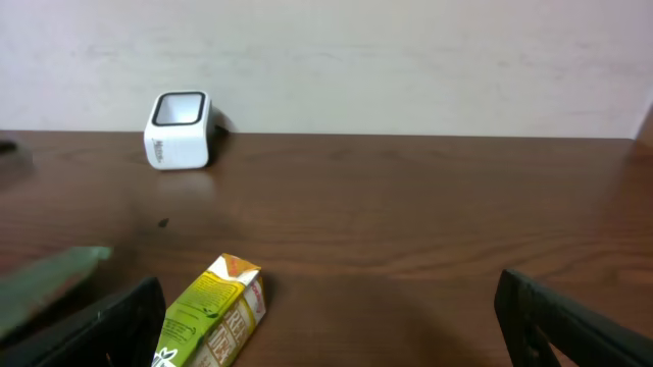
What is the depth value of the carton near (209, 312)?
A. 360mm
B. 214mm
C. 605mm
B.
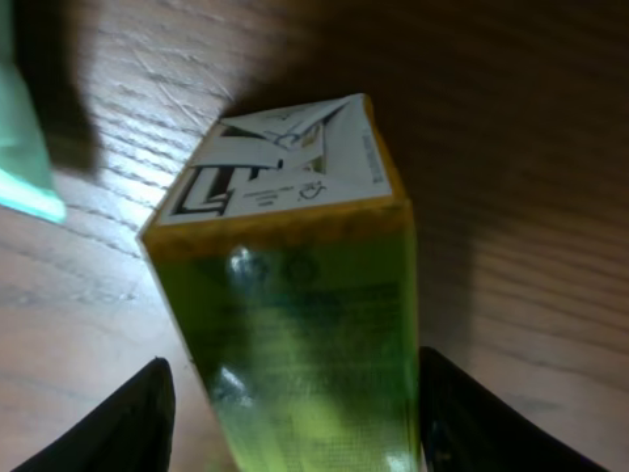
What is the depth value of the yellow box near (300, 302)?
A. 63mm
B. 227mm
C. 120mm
A.
